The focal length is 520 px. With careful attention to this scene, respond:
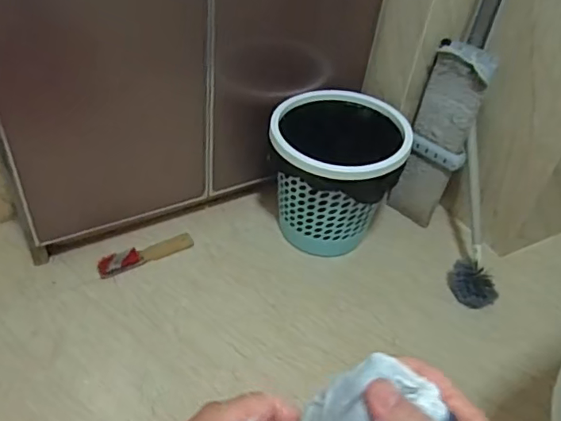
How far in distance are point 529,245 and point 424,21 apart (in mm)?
554

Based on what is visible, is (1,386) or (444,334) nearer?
(1,386)

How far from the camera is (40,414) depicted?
0.820 meters

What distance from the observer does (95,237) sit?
1.077 metres

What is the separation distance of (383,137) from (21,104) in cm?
69.5

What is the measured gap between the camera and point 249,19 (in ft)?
5.852

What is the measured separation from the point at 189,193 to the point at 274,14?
2.948 feet

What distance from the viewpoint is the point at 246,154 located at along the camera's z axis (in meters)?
1.147

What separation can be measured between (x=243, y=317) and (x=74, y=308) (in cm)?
33.1

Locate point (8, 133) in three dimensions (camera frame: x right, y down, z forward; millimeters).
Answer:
(-462, -132, 826)

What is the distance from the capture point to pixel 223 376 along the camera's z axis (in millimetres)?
908

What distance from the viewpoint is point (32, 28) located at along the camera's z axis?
80.4 centimetres

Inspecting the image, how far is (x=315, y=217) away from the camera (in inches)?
41.07

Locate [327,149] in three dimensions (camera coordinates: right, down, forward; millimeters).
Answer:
(95, -128, 1100)

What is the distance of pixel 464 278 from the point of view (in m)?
1.039

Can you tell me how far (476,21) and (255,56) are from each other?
0.994 m

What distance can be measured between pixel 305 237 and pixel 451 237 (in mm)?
351

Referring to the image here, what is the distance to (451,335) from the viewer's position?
97.8 cm

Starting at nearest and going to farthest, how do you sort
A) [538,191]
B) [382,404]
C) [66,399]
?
[382,404] < [66,399] < [538,191]

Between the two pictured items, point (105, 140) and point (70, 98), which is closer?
point (70, 98)

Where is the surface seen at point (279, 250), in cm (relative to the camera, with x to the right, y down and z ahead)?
(-0.4, 8.7, 113.2)

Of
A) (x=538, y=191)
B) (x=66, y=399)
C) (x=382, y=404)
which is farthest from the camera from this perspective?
(x=538, y=191)
